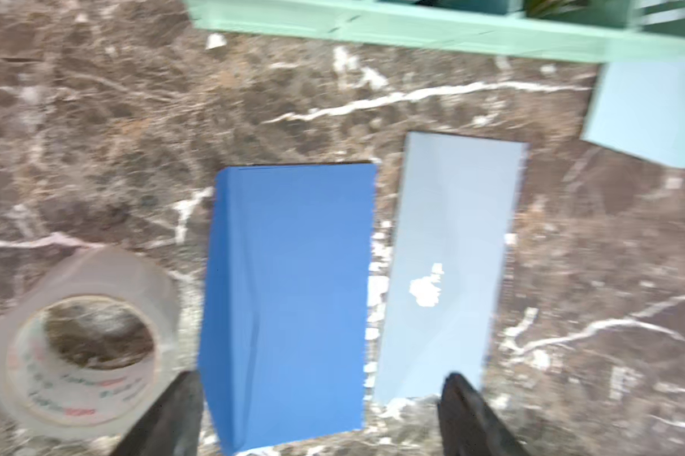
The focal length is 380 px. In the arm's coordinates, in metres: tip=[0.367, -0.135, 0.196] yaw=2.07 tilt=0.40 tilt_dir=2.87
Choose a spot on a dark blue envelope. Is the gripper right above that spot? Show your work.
Dark blue envelope: pixel (291, 298)
Going straight down, the gripper lands at: (248, 205)
Gap right in the image ≈ 0.029 m
Gap up in the image ≈ -0.072 m
Image right, in the arm's axes = (cos(yaw), sin(yaw)) = (cos(2.07), sin(2.07)) = (-0.479, 0.878)
Image up, in the arm's axes = (-sin(yaw), cos(yaw)) = (-0.878, -0.479)
Move = gap right · image right + gap up · image up = 0.029 · (-0.479, 0.878) + (-0.072) · (-0.878, -0.479) = (0.049, 0.060) m
Goal = tip + move = (0.367, -0.135) + (0.049, 0.060) = (0.416, -0.075) m
Length of the move = √(0.049² + 0.060²) = 0.077 m
Lined up (within 0.02 m)? 0.077 ≥ 0.02, so no
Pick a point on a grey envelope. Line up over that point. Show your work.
Grey envelope: pixel (449, 263)
Going straight down, the gripper lands at: (248, 205)
Gap right in the image ≈ 0.165 m
Gap up in the image ≈ -0.059 m
Image right, in the arm's axes = (cos(yaw), sin(yaw)) = (cos(2.07), sin(2.07)) = (-0.479, 0.878)
Image up, in the arm's axes = (-sin(yaw), cos(yaw)) = (-0.878, -0.479)
Move = gap right · image right + gap up · image up = 0.165 · (-0.479, 0.878) + (-0.059) · (-0.878, -0.479) = (-0.027, 0.173) m
Goal = tip + move = (0.367, -0.135) + (-0.027, 0.173) = (0.340, 0.038) m
Length of the move = √((-0.027)² + 0.173²) = 0.175 m
Lined up before the move (within 0.02 m)? 0.175 ≥ 0.02, so no
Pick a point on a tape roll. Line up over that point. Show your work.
Tape roll: pixel (83, 346)
Going straight down, the gripper lands at: (248, 205)
Gap right in the image ≈ -0.115 m
Gap up in the image ≈ -0.087 m
Image right, in the arm's axes = (cos(yaw), sin(yaw)) = (cos(2.07), sin(2.07)) = (-0.479, 0.878)
Image up, in the arm's axes = (-sin(yaw), cos(yaw)) = (-0.878, -0.479)
Move = gap right · image right + gap up · image up = -0.115 · (-0.479, 0.878) + (-0.087) · (-0.878, -0.479) = (0.131, -0.059) m
Goal = tip + move = (0.367, -0.135) + (0.131, -0.059) = (0.498, -0.194) m
Length of the move = √(0.131² + (-0.059)²) = 0.144 m
Lined up before the move (within 0.02 m)? 0.144 ≥ 0.02, so no
